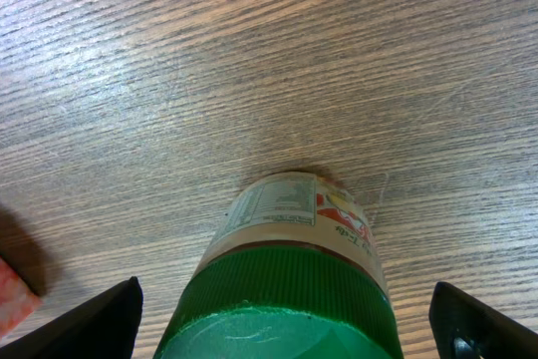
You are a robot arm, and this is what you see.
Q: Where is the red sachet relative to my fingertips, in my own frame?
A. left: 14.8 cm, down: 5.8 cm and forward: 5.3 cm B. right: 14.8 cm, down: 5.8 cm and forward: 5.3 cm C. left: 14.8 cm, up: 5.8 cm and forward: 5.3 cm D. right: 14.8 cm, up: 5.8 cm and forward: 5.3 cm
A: A
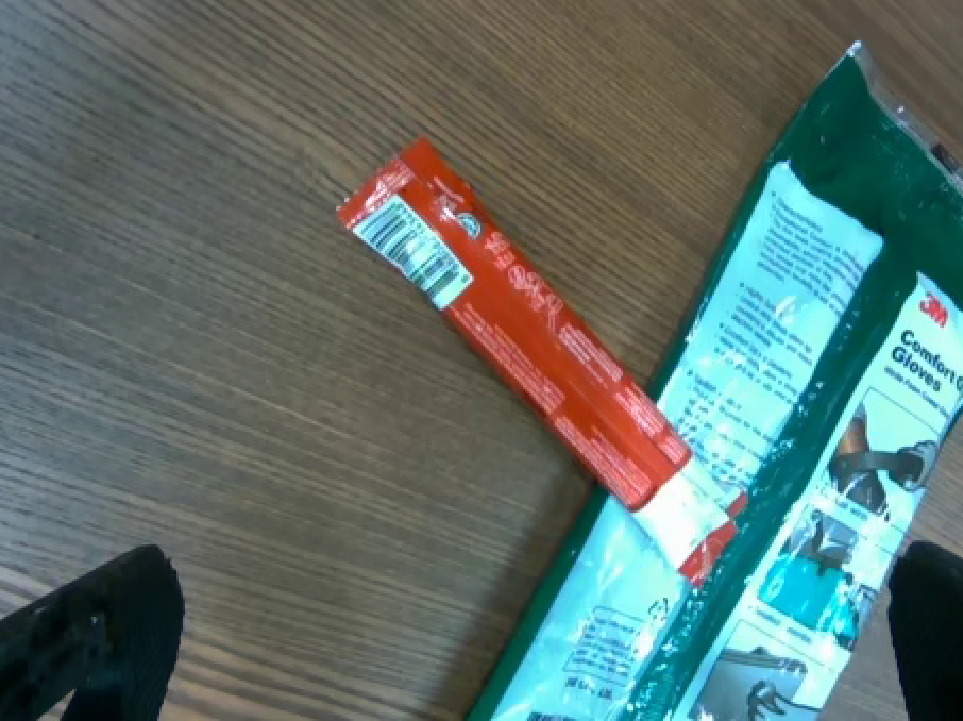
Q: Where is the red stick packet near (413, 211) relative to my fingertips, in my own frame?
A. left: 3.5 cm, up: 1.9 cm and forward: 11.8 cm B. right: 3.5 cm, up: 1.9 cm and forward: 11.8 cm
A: A
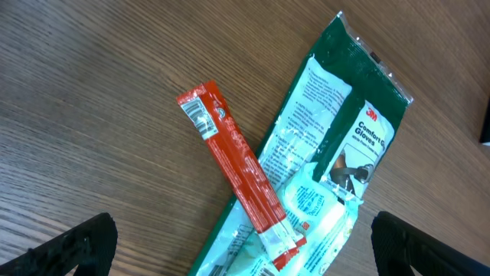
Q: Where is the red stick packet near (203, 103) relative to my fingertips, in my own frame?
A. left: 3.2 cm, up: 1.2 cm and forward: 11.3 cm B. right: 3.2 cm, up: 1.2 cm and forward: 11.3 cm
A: A
